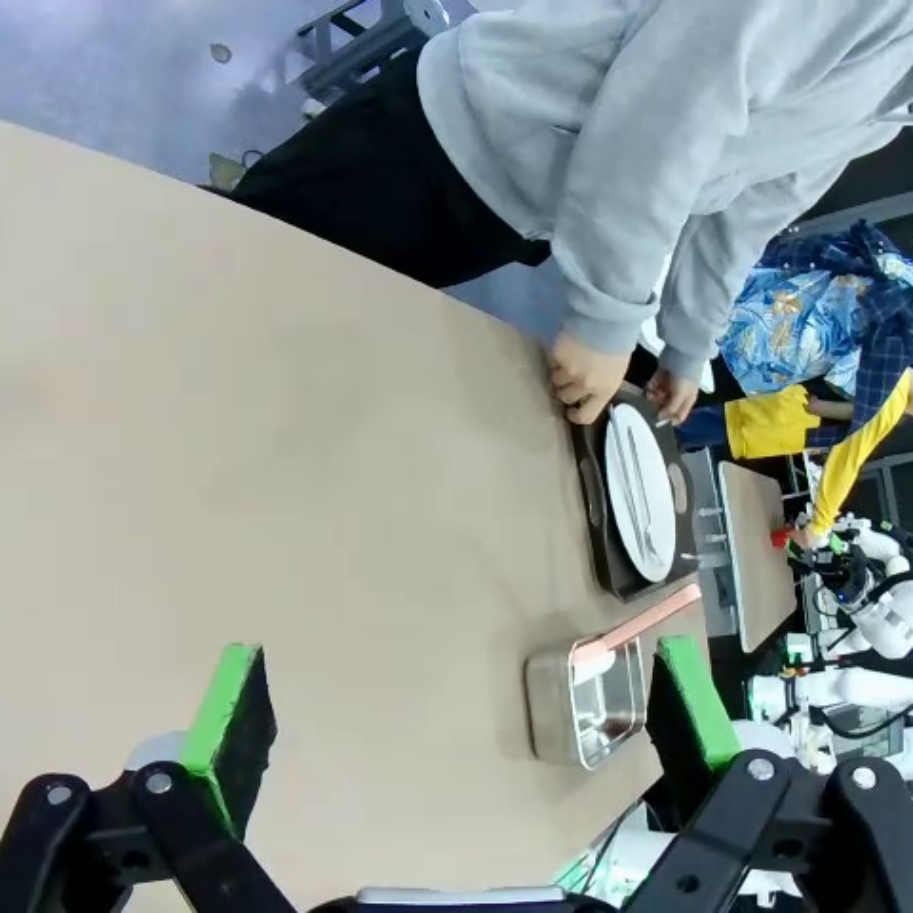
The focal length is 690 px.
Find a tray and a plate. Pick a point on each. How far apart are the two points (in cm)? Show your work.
Tray: at (619, 579), depth ≈ 84.9 cm
Plate: at (628, 427), depth ≈ 96.4 cm
Difference across the image ≈ 20.3 cm
Depth difference = 96.4 - 84.9 = 11.5 cm
Total distance = sqrt(difference across the image^2 + depth difference^2) = sqrt(20.3^2 + 11.5^2) = 23.3 cm
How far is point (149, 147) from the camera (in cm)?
138.2
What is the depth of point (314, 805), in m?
0.407
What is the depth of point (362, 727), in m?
0.460
